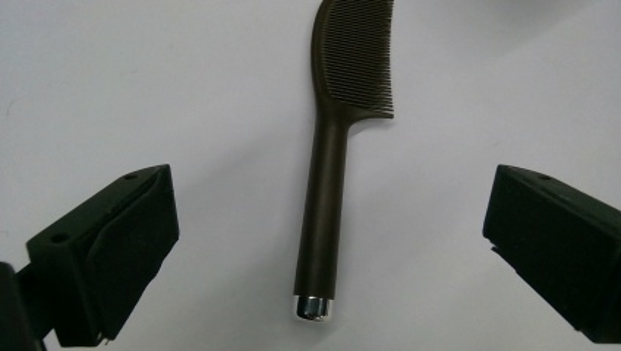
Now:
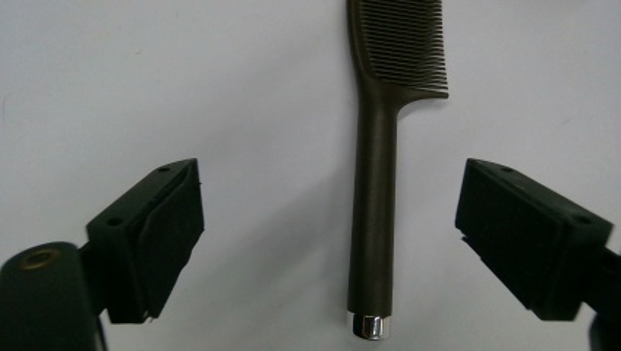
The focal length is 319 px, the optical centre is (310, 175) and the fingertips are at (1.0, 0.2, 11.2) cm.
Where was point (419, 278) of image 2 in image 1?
[366, 275]
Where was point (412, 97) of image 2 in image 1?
[361, 116]
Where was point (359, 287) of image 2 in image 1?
[305, 273]
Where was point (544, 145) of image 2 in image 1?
[478, 163]
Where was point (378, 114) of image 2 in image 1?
[331, 127]
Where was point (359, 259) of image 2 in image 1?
[306, 246]
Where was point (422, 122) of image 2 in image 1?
[371, 139]
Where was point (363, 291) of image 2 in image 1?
[308, 276]
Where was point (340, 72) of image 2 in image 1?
[303, 95]
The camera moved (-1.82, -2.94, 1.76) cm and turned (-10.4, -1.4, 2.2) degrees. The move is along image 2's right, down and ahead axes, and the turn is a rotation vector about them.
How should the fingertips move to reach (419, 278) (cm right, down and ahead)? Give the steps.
In image 1: (366, 275)
Lens distortion: small
Corrected for the turn = (366, 275) rotated by (10.4, 1.4, -2.2) degrees = (374, 212)
Shift in y = 212 - 278 = -66 px
Pixels from centre = 212 - 175 = 37 px
Depth = (focal length · move down - pixels from centre · move ahead) / shift = (319 · (-2.94) - 37 · 1.76) / (-66) = (-937.86 - 65.12) / (-66) = -1002.98 / (-66) = 15.2 cm
Right of the camera = (x - centre x) · depth / focal length = (419 - 310) · 15.2 / 319 = 5.2 cm
Down from the camera = (y - centre y) · depth / focal length = (278 - 175) · 15.2 / 319 = 4.9 cm
From the fingertips = (right, down, depth) - fingertips = (5.2, 4.9, 15.2) - (1.0, 0.2, 11.2) = (4.2, 4.7, 4.0) cm
Between the fingers? no
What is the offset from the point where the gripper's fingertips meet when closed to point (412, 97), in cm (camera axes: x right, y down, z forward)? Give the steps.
In image 1: (361, 116)
Lens distortion: small
Corrected for the turn = (361, 116) rotated by (10.4, 1.4, -2.2) degrees = (368, 51)
Shift in y = 51 - 97 = -46 px
Pixels from centre = 51 - 175 = -124 px
Depth = (focal length · move down - pixels from centre · move ahead) / shift = (319 · (-2.94) - (-124) · 1.76) / (-46) = (-937.86 - (-218.24)) / (-46) = -719.62 / (-46) = 15.6 cm
Right of the camera = (x - centre x) · depth / focal length = (412 - 310) · 15.6 / 319 = 5.0 cm
Down from the camera = (y - centre y) · depth / focal length = (97 - 175) · 15.6 / 319 = -3.8 cm
From the fingertips = (right, down, depth) - fingertips = (5.0, -3.8, 15.6) - (1.0, 0.2, 11.2) = (4.0, -4.0, 4.4) cm
Between the fingers? no
